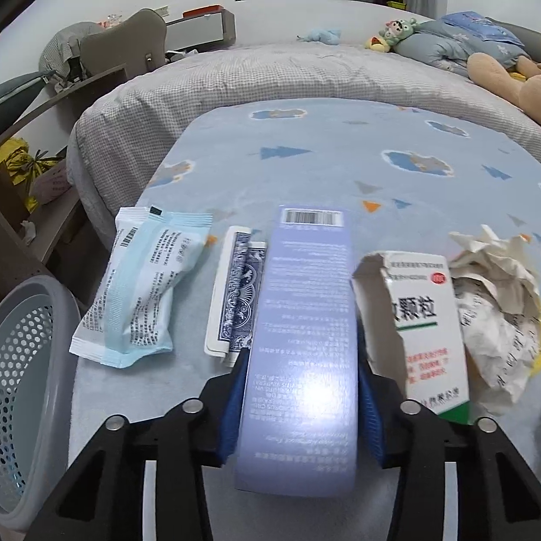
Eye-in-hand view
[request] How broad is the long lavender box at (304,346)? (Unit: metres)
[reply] 0.043 metres
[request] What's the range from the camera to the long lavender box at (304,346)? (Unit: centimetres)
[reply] 10.6 centimetres
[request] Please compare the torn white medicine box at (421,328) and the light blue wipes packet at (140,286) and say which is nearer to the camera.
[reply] the torn white medicine box
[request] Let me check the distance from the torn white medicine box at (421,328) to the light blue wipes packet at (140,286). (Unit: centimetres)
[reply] 13.9 centimetres
